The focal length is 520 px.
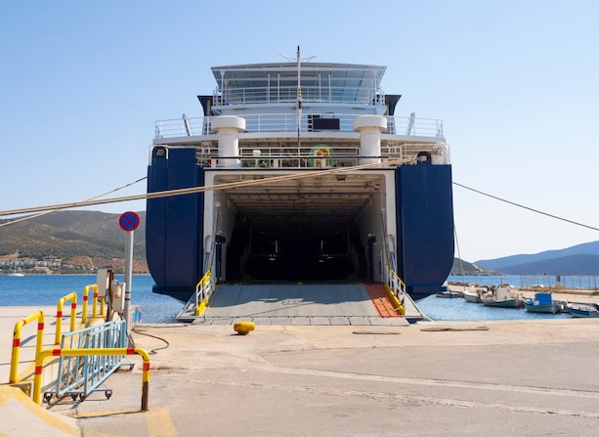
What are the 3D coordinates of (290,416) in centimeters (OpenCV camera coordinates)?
(-8, 191, 497)

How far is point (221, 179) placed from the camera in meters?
15.7

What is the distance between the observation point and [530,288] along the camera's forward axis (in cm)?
7363

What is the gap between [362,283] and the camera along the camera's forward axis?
17371mm

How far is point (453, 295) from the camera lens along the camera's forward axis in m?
72.0

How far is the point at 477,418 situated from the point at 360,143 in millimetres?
13489

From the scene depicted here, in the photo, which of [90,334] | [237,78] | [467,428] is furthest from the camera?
[237,78]

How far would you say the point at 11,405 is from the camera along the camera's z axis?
456 centimetres

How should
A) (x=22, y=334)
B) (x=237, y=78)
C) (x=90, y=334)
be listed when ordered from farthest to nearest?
(x=237, y=78) > (x=22, y=334) > (x=90, y=334)

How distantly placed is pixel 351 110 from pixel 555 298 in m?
40.1

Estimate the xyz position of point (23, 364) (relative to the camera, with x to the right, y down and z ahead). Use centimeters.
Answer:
(-320, 169, 600)

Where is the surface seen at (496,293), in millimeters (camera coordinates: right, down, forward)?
(19705, 7506, 51654)

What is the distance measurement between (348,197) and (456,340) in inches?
395

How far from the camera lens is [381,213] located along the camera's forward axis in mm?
16753

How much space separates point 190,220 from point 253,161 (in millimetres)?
2894

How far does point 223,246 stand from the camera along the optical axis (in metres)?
17.9

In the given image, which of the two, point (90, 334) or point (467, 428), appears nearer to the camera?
point (467, 428)

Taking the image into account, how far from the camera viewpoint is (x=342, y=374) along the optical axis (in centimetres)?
710

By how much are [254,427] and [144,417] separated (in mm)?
1115

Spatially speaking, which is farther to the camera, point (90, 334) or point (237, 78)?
point (237, 78)

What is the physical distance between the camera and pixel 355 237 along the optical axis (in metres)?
26.2

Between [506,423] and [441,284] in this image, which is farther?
[441,284]

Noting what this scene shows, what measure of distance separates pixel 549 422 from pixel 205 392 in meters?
3.65
